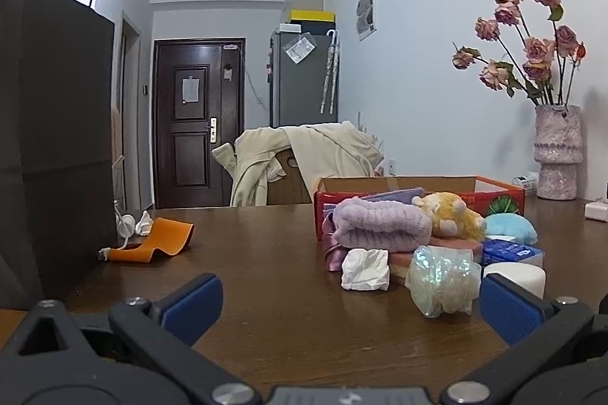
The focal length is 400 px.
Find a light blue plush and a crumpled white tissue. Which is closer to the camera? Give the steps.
Light blue plush: pixel (511, 229), depth ≈ 52.1 cm
Crumpled white tissue: pixel (366, 269), depth ≈ 38.9 cm
Compare the depths: 38.9 < 52.1
Closer to the camera: crumpled white tissue
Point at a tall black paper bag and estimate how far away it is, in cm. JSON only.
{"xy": [25, 142], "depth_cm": 26.5}
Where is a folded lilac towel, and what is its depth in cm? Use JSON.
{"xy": [381, 228], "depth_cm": 39.6}
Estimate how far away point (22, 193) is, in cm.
26.0
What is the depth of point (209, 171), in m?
4.77
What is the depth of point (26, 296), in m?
0.26
